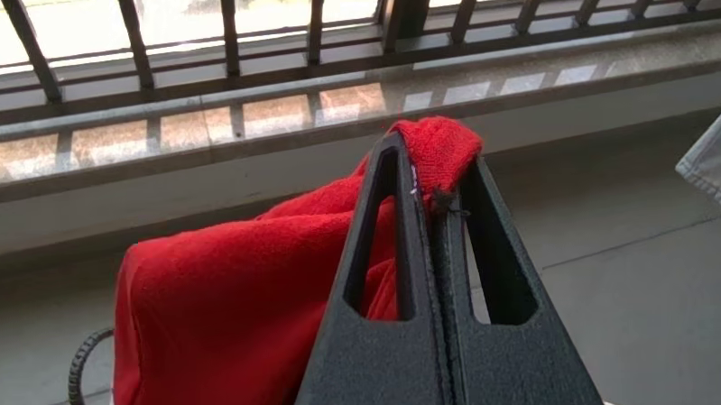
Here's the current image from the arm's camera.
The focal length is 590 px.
1. Given point (619, 274) and point (18, 383), return the one farther from the camera.
Point (619, 274)
2. What's the length of the vector from point (619, 274) to point (640, 154)? Roughly is fine.
1 ft
3. camera to point (277, 170) distance pls
Roughly is fine.
3 ft
4. Looking at this photo, what's the depth of point (640, 154)? Roughly is fine.
4 ft
5. Compare the depth of point (530, 197) and point (508, 60). Which is farther?
Point (530, 197)
6. Can you tell how far point (633, 247) is from the camera? Roughly is fine.
4 ft
